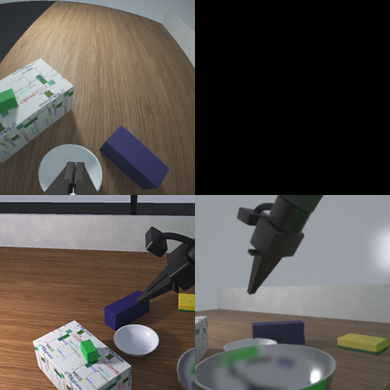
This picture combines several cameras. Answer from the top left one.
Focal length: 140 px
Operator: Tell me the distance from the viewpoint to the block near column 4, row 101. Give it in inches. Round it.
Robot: That's 7 in.
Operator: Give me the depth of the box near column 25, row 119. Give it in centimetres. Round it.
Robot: Close to 21 cm.
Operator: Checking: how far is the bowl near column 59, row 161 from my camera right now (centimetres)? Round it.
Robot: Looks like 25 cm.
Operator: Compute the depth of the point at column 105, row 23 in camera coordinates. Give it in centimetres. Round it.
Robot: 70 cm.
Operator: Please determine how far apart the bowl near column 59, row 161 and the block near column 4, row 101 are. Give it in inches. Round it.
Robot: approx 6 in
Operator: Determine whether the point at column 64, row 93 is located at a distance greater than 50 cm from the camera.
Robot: No.
